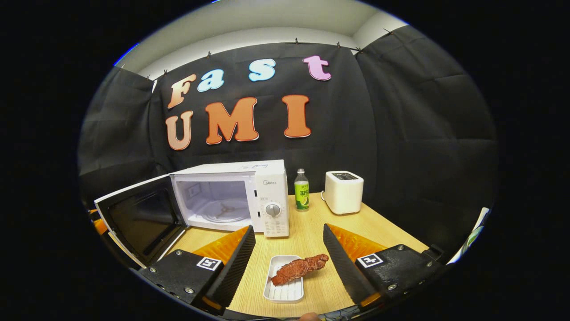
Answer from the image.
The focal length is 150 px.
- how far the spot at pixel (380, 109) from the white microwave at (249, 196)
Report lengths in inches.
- 37.6 inches
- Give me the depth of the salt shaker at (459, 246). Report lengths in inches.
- I'd need a view that shows the salt shaker, and this one doesn't.
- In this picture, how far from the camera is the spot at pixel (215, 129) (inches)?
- 31.3 inches
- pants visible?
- No
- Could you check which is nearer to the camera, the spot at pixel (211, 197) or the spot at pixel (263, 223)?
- The spot at pixel (263, 223)
